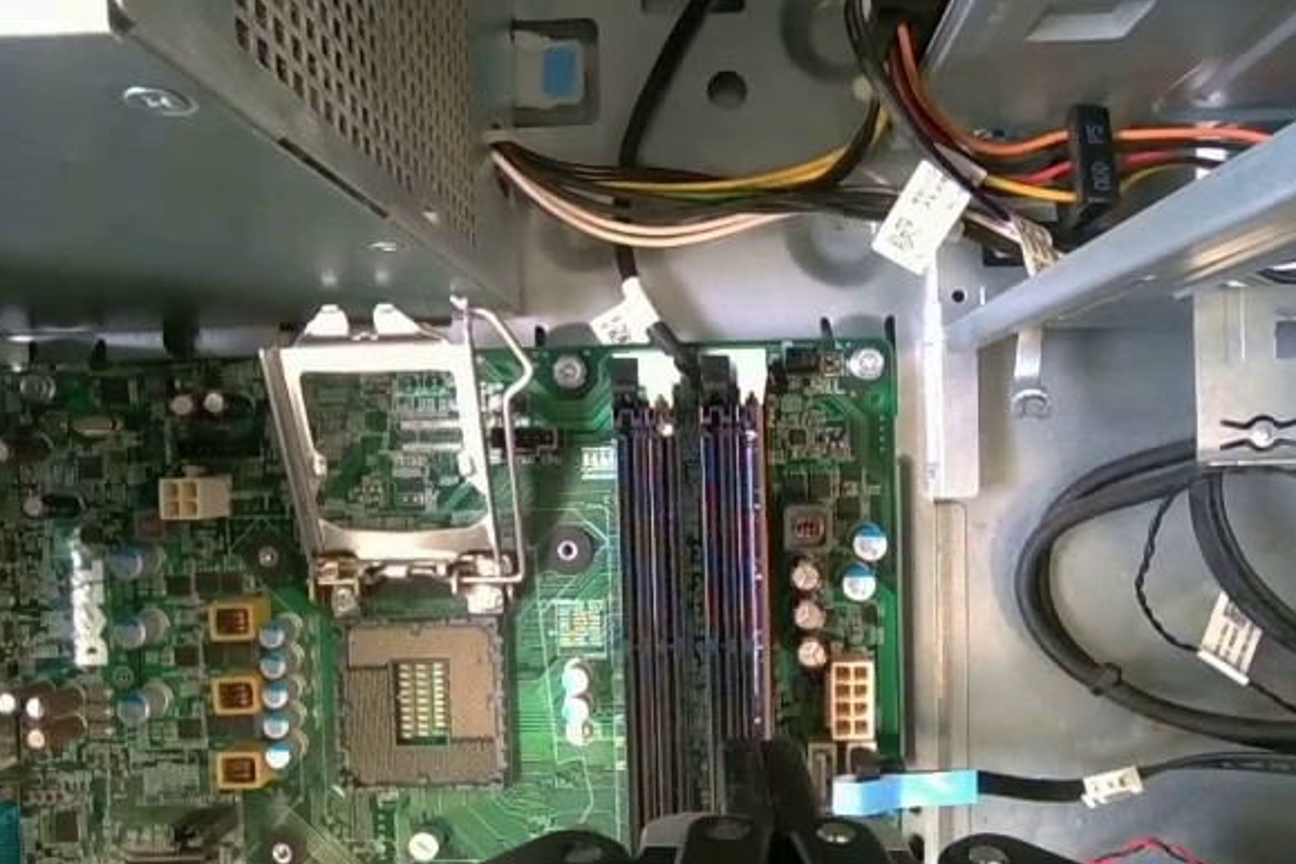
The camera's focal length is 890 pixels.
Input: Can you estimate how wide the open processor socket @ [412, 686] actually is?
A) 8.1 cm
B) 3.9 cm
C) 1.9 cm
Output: B
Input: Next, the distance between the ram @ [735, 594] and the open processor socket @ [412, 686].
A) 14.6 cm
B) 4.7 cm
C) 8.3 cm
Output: C
